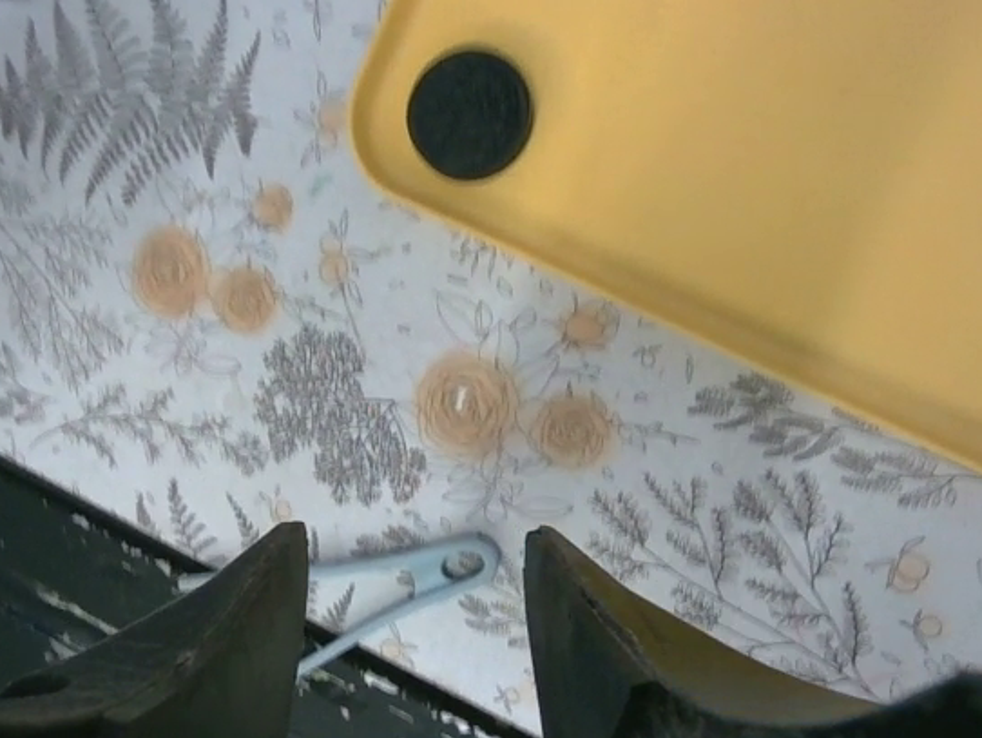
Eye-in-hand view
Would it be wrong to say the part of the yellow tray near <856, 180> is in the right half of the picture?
no
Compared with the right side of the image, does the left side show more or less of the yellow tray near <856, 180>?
less
